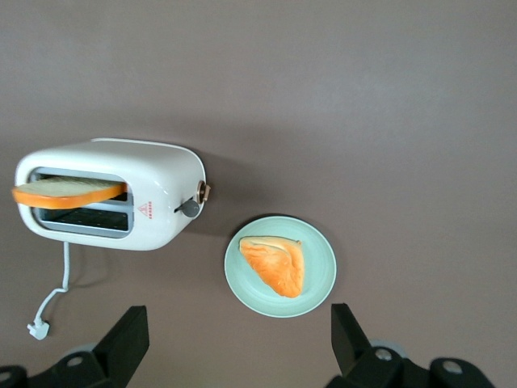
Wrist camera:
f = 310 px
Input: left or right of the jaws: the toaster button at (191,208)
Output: Left, that's it.
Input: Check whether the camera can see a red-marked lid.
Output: nope
